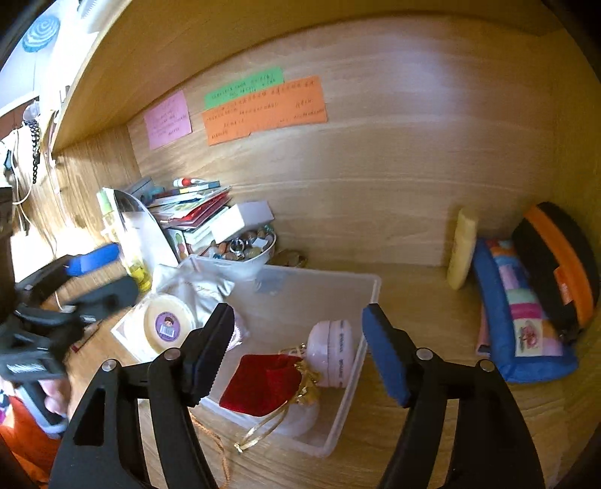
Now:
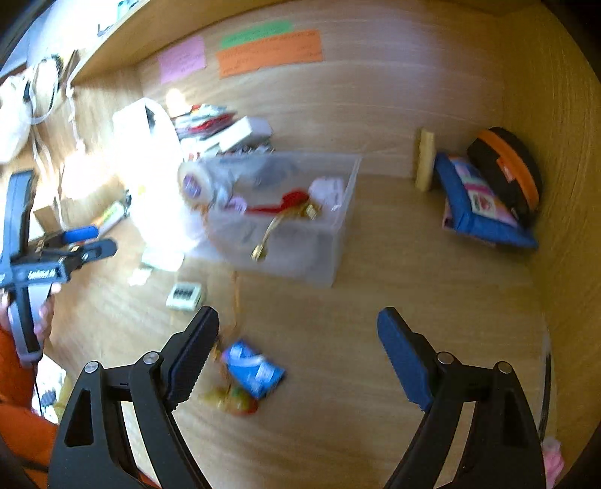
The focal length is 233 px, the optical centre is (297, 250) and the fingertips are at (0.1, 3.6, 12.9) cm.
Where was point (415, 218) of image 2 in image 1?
[444, 337]
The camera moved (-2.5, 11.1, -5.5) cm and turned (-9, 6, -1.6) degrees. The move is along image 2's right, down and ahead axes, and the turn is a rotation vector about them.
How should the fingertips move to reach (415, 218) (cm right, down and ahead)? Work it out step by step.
In image 1: (444, 337)
Lens distortion: too large to triangulate
Depth ≈ 28.3 cm
Right of the camera ≈ 15.8 cm
Down from the camera ≈ -4.2 cm
From the fingertips = (right, down, depth) − fingertips = (15.8, -4.2, 28.3) − (0.1, 3.6, 12.9) = (15.7, -7.8, 15.4) cm
If I closed now, would that point be between the fingertips? no
